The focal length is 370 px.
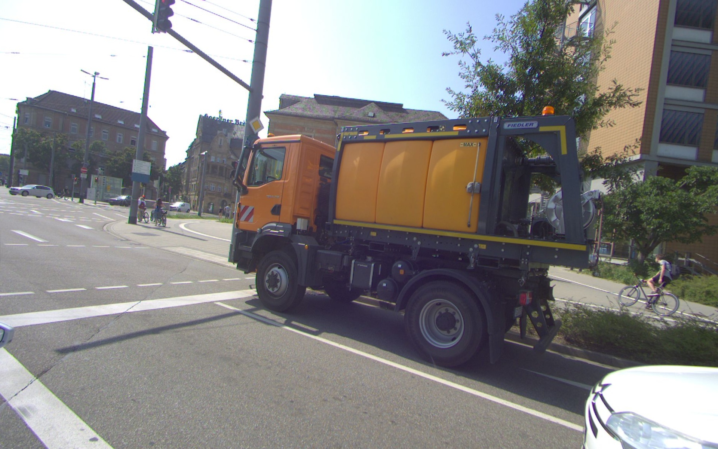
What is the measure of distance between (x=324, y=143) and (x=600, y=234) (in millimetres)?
4662

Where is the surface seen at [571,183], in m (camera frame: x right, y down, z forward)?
(3.45, -0.80, 6.04)

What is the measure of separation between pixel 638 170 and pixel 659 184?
18.8m

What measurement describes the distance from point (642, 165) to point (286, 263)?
610 cm

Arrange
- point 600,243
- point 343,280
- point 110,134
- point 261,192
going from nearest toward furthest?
point 600,243 → point 343,280 → point 261,192 → point 110,134

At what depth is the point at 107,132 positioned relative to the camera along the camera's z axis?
77.6m

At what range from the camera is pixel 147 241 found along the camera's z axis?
15.0 metres

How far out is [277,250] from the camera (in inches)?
255

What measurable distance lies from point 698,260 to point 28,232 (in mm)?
34251

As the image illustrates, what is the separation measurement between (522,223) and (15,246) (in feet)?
39.6

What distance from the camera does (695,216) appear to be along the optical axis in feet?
64.0

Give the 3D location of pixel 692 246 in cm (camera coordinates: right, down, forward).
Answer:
(2109, 74, 2348)

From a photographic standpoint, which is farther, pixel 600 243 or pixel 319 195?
pixel 319 195

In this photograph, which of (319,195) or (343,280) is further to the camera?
(319,195)

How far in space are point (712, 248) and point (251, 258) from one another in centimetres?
2786

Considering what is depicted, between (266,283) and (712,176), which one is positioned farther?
(712,176)

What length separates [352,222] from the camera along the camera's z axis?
5.51 meters

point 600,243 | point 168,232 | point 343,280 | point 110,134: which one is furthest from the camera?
point 110,134

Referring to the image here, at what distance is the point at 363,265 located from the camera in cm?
562

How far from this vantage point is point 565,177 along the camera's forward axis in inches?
235

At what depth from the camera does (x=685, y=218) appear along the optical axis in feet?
62.5

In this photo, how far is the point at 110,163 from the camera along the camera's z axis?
231ft

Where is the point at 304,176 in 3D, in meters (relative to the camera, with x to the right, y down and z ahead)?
(-0.98, -0.98, 6.47)
